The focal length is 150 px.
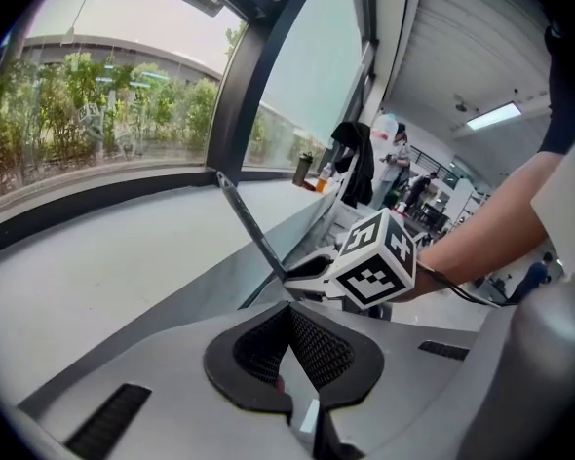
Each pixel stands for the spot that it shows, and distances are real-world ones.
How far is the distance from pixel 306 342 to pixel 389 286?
0.301 ft

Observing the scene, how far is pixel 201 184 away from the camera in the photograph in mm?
422

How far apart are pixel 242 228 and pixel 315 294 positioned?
217 millimetres

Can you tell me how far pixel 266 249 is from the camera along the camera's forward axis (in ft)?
0.712

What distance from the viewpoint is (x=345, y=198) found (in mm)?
776

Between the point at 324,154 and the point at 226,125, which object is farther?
the point at 324,154

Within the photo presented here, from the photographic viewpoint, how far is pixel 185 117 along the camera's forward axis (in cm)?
32.6

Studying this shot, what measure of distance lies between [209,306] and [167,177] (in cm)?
33.6

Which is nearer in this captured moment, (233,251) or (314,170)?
(233,251)

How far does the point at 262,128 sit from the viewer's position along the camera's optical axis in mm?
636

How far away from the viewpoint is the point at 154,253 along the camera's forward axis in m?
0.182

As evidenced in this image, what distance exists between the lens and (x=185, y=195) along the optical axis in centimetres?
35.0

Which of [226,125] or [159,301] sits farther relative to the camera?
[226,125]

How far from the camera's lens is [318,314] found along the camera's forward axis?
8.7cm

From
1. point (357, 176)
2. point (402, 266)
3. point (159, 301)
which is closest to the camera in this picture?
point (402, 266)

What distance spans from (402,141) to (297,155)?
156.0 centimetres

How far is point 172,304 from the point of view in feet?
0.514

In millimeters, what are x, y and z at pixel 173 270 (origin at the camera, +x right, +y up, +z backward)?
(-165, -59, -178)

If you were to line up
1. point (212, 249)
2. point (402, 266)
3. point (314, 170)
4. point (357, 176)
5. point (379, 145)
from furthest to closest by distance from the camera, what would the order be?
point (314, 170) → point (379, 145) → point (357, 176) → point (212, 249) → point (402, 266)

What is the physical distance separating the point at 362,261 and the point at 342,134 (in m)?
0.693

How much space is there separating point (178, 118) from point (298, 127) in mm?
816

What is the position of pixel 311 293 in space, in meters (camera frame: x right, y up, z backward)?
(0.034, -0.090, -0.196)

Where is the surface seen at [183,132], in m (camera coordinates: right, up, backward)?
(-0.322, 0.306, -0.350)
